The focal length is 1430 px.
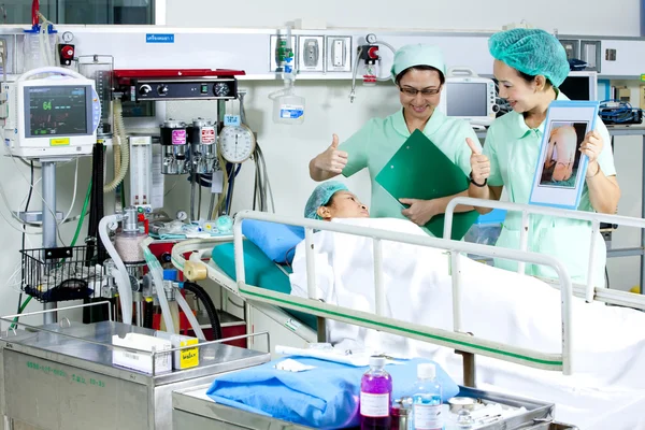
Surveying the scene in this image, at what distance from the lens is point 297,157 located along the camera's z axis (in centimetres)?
740

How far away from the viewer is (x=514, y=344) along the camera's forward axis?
3924 mm

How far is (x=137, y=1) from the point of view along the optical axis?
275 inches

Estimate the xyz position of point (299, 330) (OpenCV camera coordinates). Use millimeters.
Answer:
(-69, 346, 4279)

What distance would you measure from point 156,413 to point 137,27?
11.8 feet

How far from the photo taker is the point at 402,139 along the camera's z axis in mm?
5727

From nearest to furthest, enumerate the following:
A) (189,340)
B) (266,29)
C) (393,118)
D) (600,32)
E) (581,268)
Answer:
1. (189,340)
2. (581,268)
3. (393,118)
4. (266,29)
5. (600,32)

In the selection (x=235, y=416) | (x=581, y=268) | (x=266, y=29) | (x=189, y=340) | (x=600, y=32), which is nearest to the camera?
(x=235, y=416)

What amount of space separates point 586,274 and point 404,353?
0.95 m

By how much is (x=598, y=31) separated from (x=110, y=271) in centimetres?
407

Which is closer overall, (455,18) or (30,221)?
(30,221)

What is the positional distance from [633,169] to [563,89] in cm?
124

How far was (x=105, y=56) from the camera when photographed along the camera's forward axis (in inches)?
250

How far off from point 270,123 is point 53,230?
1.79m

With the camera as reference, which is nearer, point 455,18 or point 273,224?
point 273,224

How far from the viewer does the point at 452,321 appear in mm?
4117

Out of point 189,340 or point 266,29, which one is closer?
point 189,340

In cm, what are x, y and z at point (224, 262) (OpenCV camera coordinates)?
(-32, 16, 468)

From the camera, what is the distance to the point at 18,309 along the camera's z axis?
6.17m

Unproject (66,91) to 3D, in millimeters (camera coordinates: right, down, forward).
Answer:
(-1002, -481, 5580)

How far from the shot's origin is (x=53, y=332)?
402 cm

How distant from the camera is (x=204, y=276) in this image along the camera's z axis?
177 inches

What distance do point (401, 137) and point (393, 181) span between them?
0.93ft
